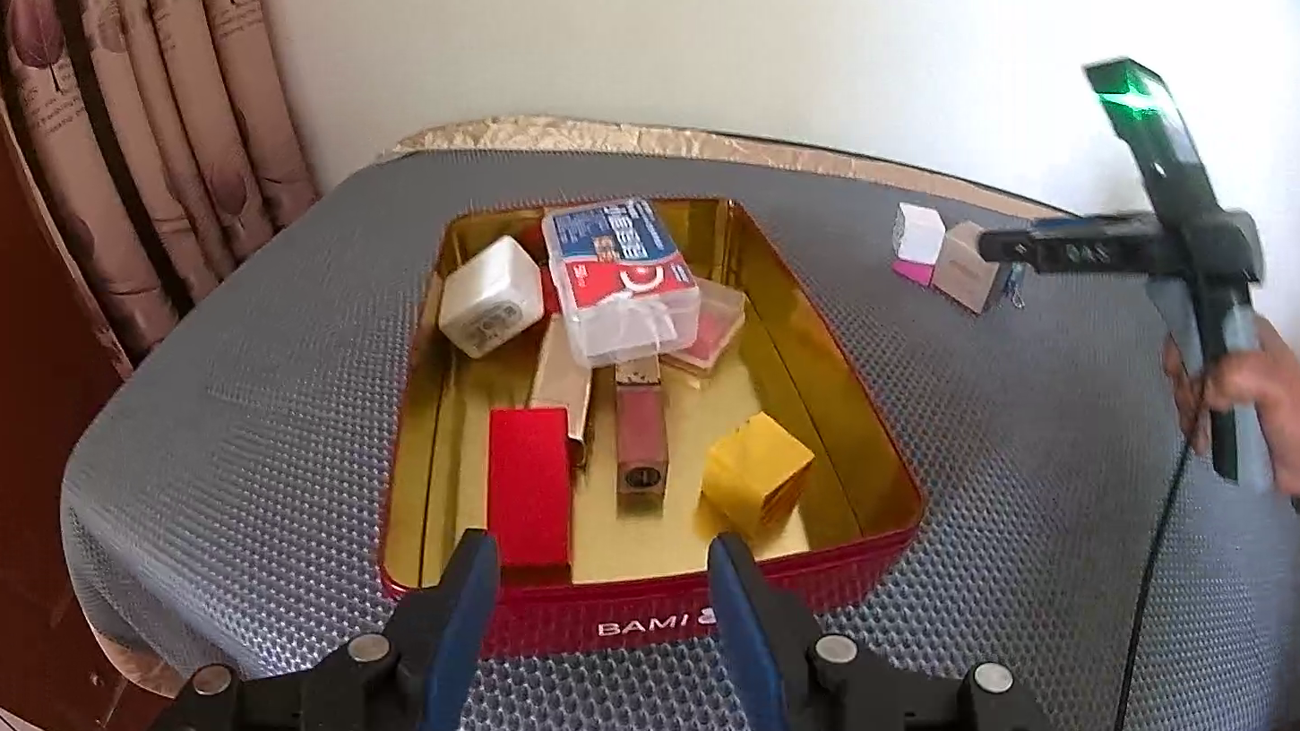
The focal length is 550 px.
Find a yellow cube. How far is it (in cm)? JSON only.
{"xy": [757, 465], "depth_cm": 20.0}
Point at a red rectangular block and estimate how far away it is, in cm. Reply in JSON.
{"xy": [529, 465], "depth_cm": 20.5}
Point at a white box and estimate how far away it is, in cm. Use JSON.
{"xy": [916, 243], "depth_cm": 32.3}
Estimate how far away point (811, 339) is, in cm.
24.2
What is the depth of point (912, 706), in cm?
6.4
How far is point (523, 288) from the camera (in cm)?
27.1
